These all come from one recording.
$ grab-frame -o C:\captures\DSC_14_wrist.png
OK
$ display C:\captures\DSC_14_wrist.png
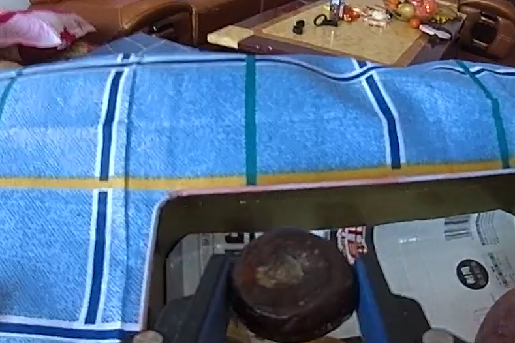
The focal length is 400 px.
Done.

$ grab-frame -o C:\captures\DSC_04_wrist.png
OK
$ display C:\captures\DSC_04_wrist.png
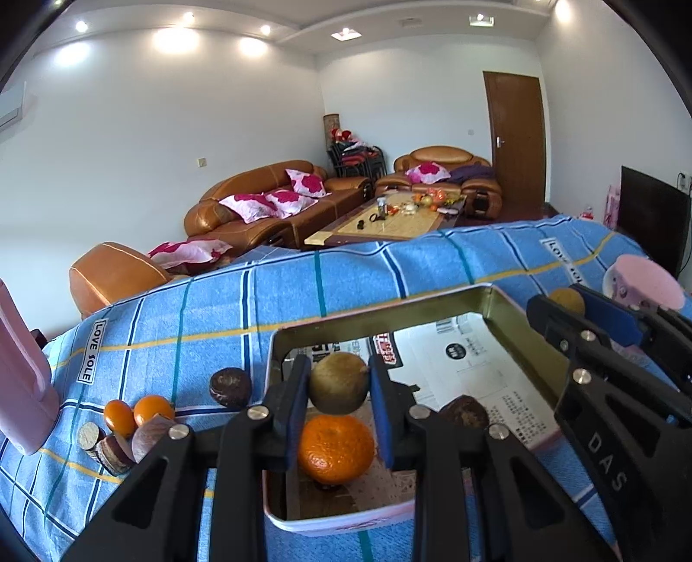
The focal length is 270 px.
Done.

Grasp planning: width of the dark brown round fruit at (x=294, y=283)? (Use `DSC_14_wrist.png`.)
3.5 cm
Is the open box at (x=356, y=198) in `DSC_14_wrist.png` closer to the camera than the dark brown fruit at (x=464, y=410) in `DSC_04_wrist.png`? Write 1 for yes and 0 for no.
0
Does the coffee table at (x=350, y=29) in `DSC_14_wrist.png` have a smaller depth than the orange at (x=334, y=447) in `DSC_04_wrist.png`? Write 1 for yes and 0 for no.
0
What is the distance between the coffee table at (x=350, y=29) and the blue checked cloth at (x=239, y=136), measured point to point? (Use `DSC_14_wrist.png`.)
141.3 cm
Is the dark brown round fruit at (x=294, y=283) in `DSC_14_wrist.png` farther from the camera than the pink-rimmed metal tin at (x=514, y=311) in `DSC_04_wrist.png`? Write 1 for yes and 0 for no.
0
